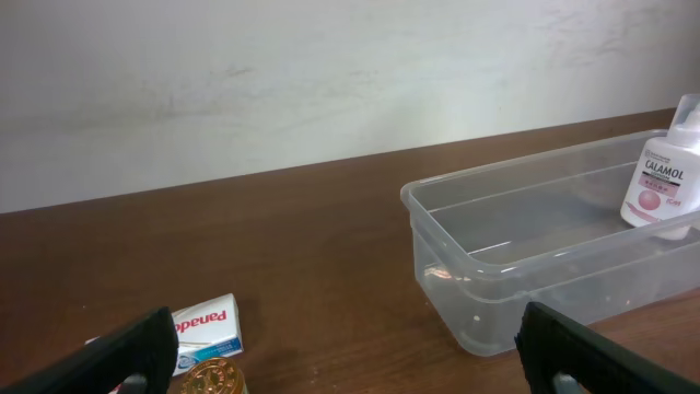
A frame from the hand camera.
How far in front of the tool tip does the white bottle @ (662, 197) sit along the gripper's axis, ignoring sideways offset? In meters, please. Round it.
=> 0.26
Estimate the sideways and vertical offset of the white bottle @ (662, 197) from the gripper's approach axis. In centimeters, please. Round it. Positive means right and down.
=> (+32, +9)
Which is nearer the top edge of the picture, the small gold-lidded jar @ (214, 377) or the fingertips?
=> the fingertips
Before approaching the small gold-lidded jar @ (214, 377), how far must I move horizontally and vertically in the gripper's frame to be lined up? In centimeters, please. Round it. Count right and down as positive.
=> (-8, +13)
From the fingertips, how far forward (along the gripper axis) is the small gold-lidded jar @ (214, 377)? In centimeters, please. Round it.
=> 8
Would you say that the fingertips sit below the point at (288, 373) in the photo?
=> no
